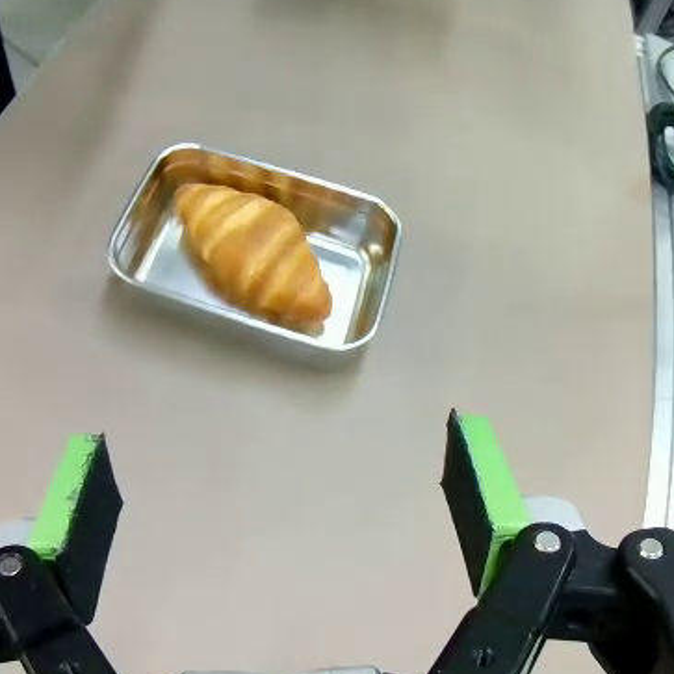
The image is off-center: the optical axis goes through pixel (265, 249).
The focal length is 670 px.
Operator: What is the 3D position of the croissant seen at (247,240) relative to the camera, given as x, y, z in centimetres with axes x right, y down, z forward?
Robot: (-1.3, -0.6, 46.6)
